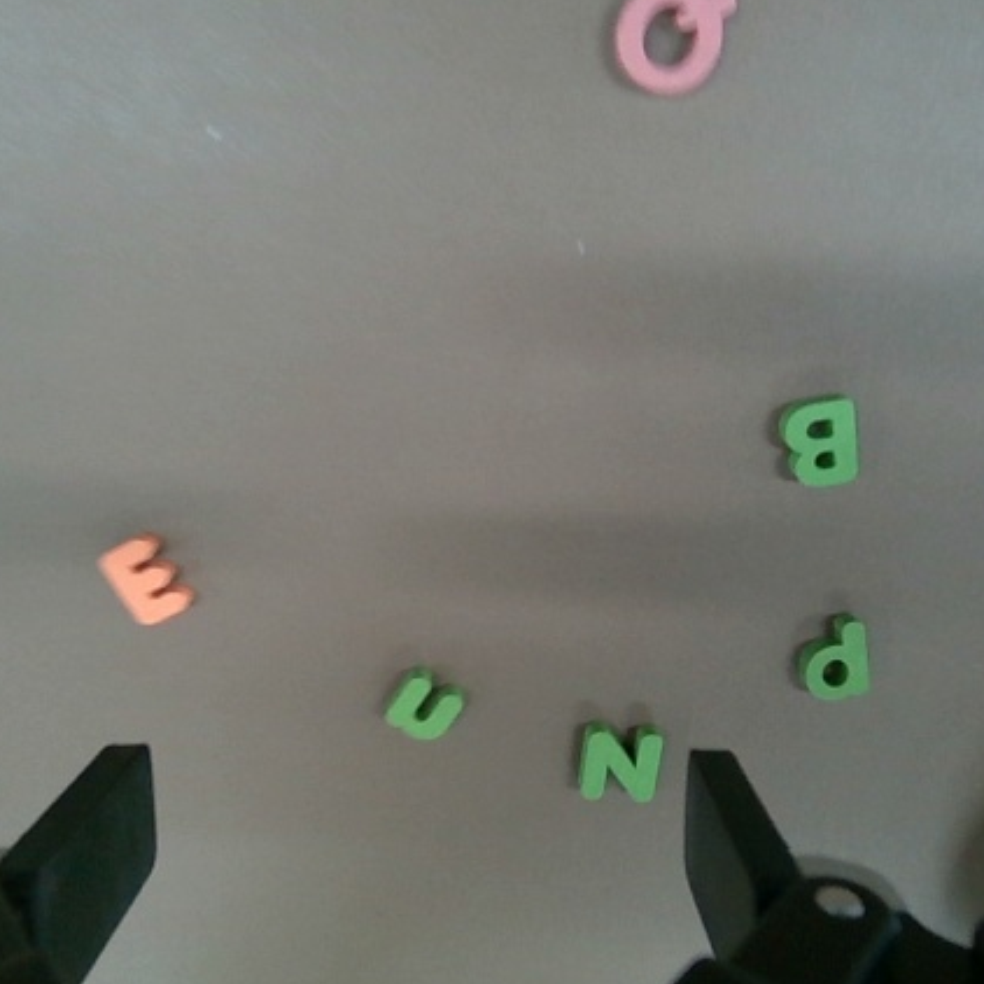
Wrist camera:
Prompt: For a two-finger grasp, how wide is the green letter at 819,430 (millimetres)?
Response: About 26 mm, judging by the image.

